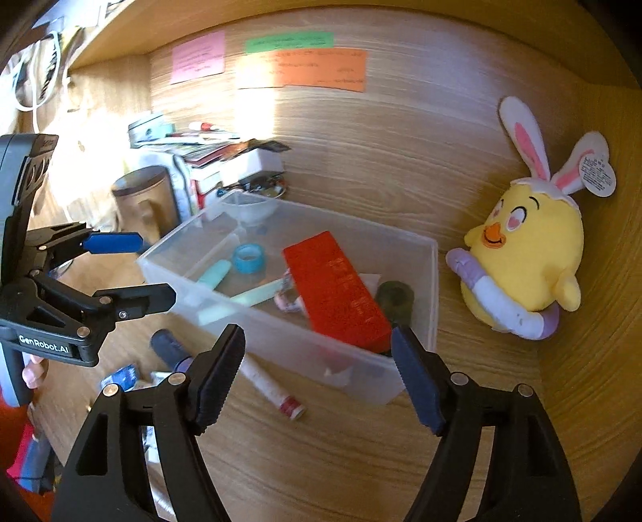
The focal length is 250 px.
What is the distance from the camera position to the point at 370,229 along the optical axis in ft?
0.864

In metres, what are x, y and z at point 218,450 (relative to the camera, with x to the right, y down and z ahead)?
(-0.076, 0.143, 0.142)

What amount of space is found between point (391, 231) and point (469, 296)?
0.114 m

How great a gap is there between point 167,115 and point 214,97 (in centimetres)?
15.0

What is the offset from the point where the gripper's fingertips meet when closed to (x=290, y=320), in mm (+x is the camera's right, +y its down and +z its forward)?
(-27, 18, 118)

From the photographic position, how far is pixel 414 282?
25.8 centimetres

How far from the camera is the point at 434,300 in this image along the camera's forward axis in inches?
6.99

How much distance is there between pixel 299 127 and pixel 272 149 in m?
0.053

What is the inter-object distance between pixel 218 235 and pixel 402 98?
29.6 cm

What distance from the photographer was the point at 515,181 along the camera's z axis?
200 millimetres

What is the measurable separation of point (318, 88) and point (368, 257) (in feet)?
0.804

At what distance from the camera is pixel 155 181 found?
0.262 m

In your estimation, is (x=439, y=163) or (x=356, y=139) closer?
(x=439, y=163)

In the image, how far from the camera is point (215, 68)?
0.298m

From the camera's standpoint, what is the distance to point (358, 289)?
0.204 metres

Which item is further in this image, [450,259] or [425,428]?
[450,259]

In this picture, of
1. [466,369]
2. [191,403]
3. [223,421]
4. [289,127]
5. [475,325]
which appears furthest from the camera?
[289,127]

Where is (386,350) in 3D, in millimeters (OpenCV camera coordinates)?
(56, 68, 186)

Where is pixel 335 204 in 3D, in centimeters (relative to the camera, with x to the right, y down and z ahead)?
(3.0, -9.7, 38.3)

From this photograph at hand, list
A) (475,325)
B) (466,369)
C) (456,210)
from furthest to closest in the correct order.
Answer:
1. (456,210)
2. (475,325)
3. (466,369)

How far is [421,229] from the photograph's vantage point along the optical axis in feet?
1.147

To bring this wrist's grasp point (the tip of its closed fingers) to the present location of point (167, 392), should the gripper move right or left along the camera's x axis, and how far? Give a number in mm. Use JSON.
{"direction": "left", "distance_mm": 48}

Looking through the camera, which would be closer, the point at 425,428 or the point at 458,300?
the point at 425,428

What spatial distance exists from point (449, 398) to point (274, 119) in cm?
39.8

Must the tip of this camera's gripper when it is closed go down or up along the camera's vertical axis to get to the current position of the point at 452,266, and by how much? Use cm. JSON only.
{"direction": "up", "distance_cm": 3.7}

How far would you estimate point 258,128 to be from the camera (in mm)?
352

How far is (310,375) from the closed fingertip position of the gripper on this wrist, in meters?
0.087
